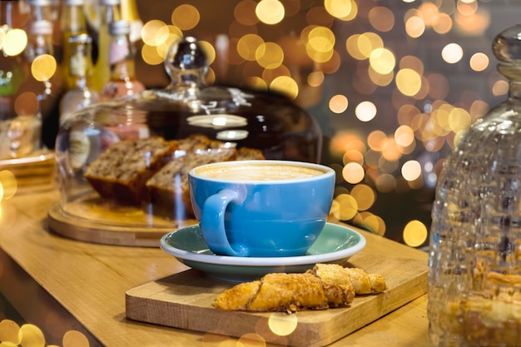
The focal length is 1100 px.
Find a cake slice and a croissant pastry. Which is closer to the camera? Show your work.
Cake slice: pixel (129, 168), depth ≈ 112.0 cm
Croissant pastry: pixel (300, 290), depth ≈ 80.2 cm
Depths: 80.2 < 112.0
Closer to the camera: croissant pastry
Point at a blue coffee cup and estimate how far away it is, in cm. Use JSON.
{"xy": [260, 206], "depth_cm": 85.3}
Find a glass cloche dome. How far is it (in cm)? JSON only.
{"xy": [164, 147], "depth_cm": 111.6}
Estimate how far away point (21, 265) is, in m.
0.993
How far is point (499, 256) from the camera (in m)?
0.738
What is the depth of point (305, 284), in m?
0.805
